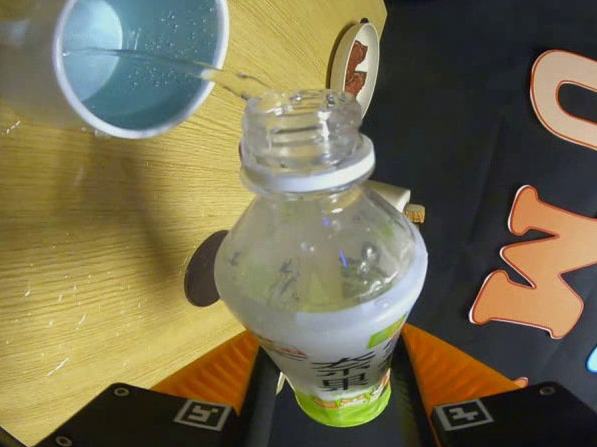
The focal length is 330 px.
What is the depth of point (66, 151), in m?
0.160
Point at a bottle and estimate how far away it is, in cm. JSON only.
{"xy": [322, 253], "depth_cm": 8.2}
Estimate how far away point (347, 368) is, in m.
0.096
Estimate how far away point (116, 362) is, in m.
0.214
